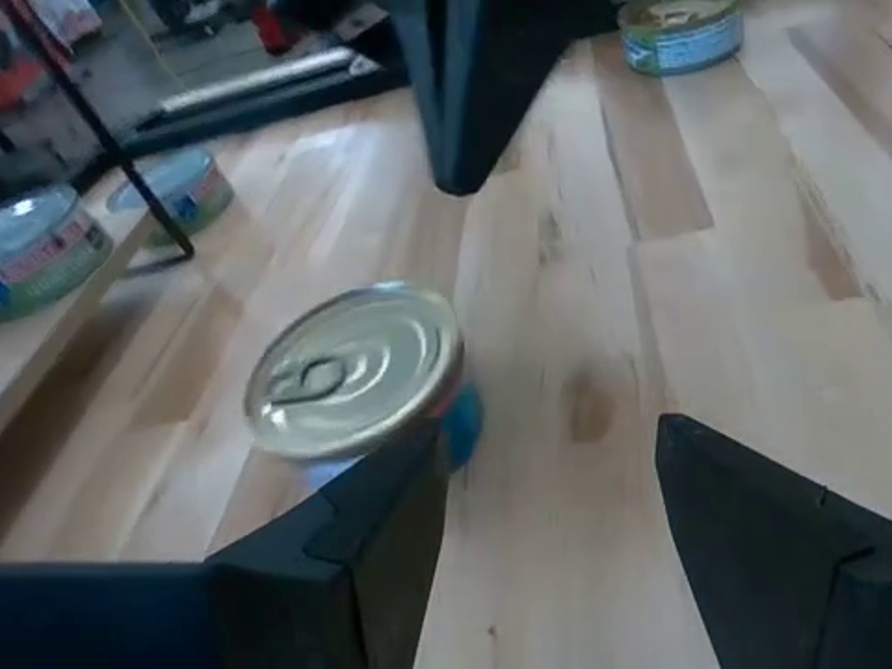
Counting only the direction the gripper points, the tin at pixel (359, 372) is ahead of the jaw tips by 0.10 meters.
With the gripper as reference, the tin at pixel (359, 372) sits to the left.
